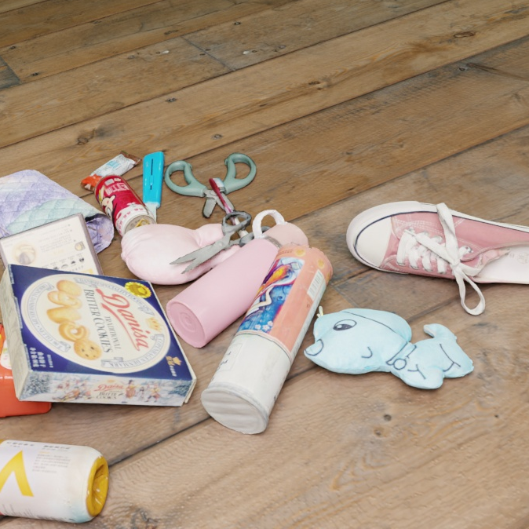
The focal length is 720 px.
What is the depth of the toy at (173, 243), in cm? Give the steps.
Opposite edges: (120, 246), (240, 247)
Real size parallel to the image plane ≈ 15.6 cm
Size in the image = √((240 − 120)² + (247 − 246)²) = 120 px
Distance from the camera = focal length × real size ÷ size in the image = 720 × 15.6 ÷ 120 = 93.6 cm
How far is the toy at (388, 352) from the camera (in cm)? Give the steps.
Opposite edges: (313, 332), (473, 363)
Real size parallel to the image plane ≈ 17.4 cm
Size in the image = √((473 − 313)² + (363 − 332)²) = 163 px
Distance from the camera = focal length × real size ÷ size in the image = 720 × 17.4 ÷ 163 = 76.9 cm
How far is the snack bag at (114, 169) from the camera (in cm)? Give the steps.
Opposite edges: (84, 188), (133, 156)
Real size parallel to the image plane ≈ 9.4 cm
Size in the image = √((133 − 84)² + (188 − 156)²) = 59 px
Distance from the camera = focal length × real size ÷ size in the image = 720 × 9.4 ÷ 59 = 114.7 cm
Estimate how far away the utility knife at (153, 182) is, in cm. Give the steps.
Opposite edges: (161, 151), (155, 221)
Real size parallel to the image plane ≈ 10.7 cm
Size in the image = √((161 − 155)² + (221 − 151)²) = 70 px
Distance from the camera = focal length × real size ÷ size in the image = 720 × 10.7 ÷ 70 = 110.1 cm
